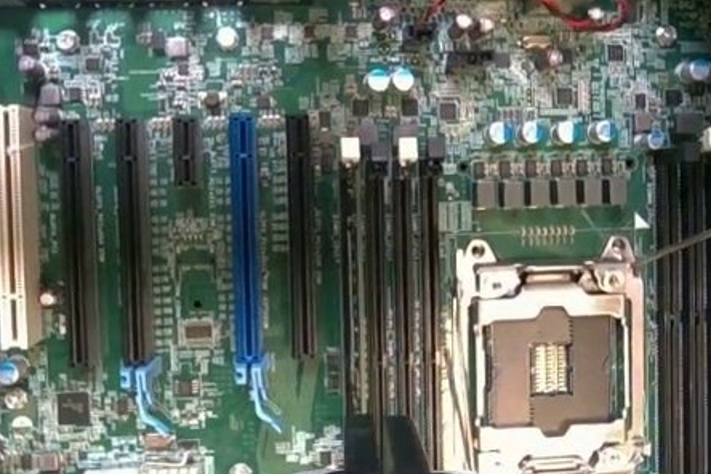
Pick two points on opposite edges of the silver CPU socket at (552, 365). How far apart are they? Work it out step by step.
True size ≈ 7.9 cm
Endpoints: (447, 365), (646, 365)
Size in pixels = 646 - 447 = 199 px
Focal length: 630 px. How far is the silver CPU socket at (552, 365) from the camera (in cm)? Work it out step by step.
Depth = focal length × true size / size in pixels = 630 × 7.9 / 199 = 25.0 cm
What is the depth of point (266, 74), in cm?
23.7
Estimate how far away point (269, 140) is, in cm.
23.8
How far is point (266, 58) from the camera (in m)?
0.237
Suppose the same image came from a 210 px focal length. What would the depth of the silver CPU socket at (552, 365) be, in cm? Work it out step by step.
Depth = focal length × true size / size in pixels = 210 × 7.9 / 199 = 8.3 cm
